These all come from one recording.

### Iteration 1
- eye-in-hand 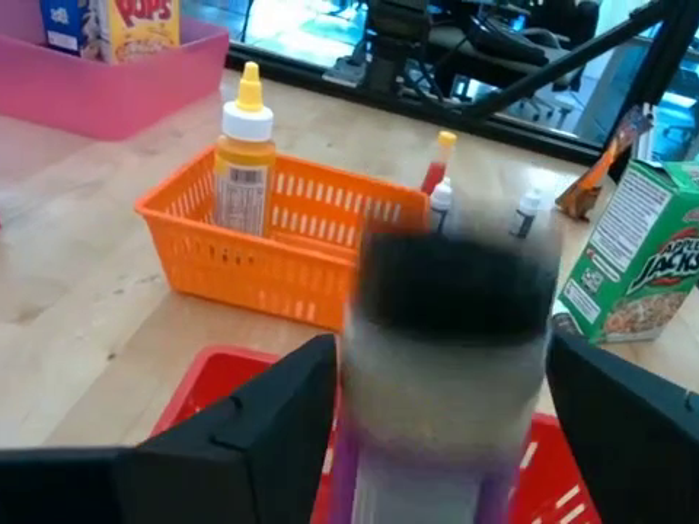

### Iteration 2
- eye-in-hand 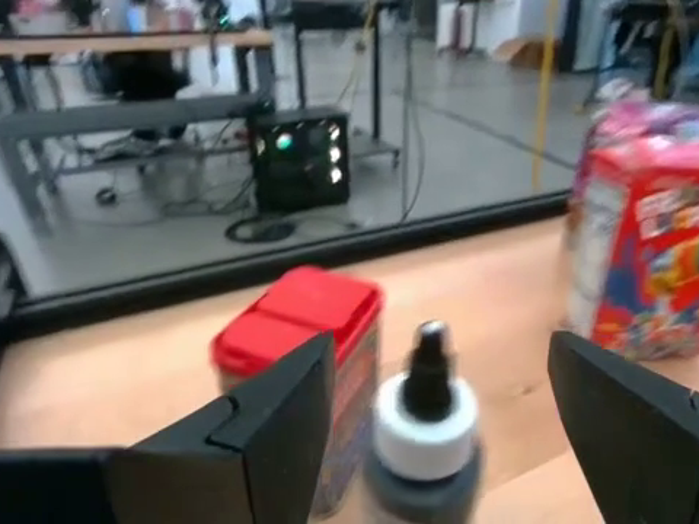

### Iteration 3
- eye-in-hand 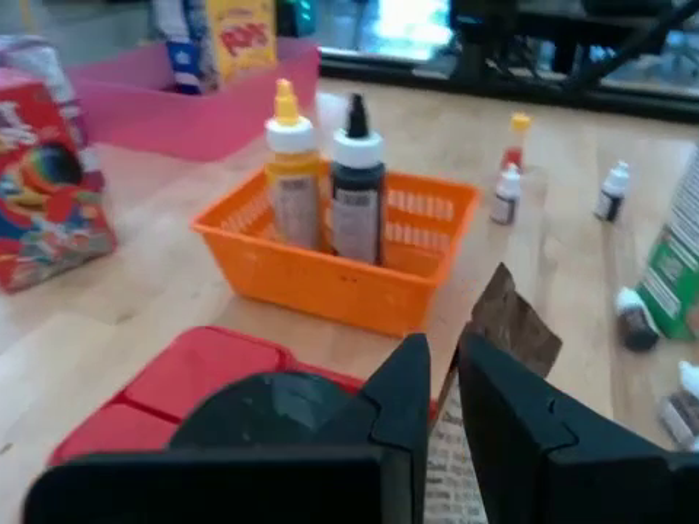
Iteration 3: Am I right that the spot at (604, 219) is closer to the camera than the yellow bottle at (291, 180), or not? Nope
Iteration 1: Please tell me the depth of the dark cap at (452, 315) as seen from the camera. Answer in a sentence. That's 0.081 m.
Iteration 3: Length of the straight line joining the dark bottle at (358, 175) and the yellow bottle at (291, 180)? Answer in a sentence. The distance is about 0.048 m.
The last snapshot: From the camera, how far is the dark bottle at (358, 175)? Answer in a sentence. It's 0.277 m away.
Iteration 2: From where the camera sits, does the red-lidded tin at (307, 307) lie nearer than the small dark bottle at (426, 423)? Nope
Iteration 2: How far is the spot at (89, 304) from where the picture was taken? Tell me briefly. Roughly 0.313 m.
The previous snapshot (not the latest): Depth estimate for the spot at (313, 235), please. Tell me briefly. Approximately 2.288 m.
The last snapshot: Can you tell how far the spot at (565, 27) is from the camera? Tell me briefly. 0.881 m or so.
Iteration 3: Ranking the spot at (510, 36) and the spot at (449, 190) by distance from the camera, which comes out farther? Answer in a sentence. The spot at (510, 36) is deeper.
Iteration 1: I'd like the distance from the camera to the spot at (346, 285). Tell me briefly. Maybe 0.246 m.
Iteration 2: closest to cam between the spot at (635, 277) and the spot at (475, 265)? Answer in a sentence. The spot at (635, 277) is nearer the lens.
